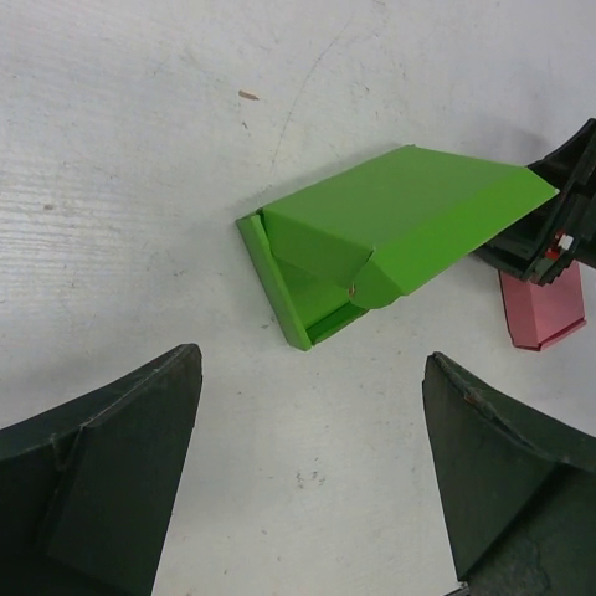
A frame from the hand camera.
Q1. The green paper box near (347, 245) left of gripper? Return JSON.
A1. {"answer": false}

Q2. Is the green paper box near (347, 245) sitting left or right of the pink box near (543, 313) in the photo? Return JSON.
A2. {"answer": "left"}

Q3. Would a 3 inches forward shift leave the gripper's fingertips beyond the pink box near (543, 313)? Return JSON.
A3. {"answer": false}

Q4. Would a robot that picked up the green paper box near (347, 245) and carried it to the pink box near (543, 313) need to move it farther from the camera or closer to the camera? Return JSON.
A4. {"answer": "farther"}

